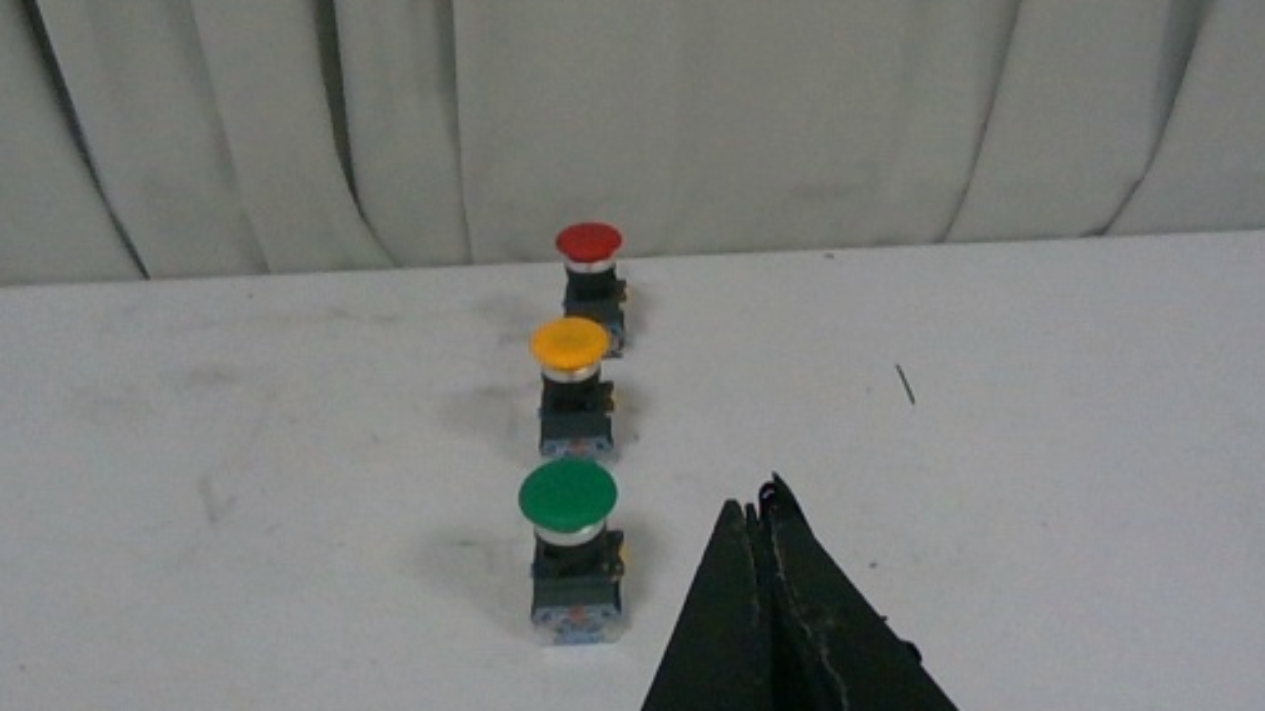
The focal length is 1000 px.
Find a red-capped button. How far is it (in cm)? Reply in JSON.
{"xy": [587, 244], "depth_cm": 56.5}
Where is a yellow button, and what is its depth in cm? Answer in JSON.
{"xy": [569, 344], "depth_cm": 47.7}
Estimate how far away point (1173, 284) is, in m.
0.650
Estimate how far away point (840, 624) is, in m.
0.079
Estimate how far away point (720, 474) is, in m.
0.504
